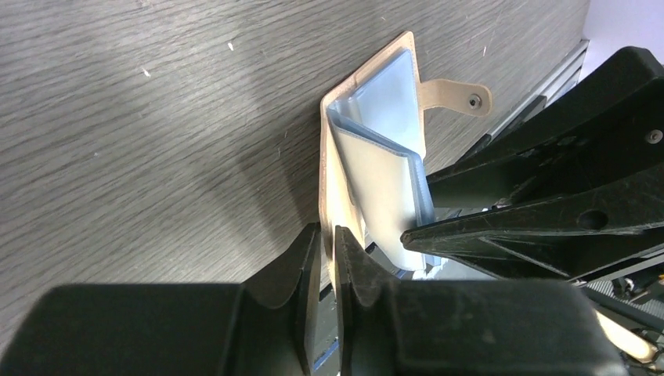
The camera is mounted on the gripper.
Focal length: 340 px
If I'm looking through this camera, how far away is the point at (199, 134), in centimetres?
13.8 centimetres
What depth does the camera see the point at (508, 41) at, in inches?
13.0 inches
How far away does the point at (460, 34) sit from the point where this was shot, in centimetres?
26.1 centimetres
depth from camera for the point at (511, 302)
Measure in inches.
1.3 inches
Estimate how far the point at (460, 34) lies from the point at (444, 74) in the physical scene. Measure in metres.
0.033 metres
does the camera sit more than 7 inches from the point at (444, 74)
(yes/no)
yes
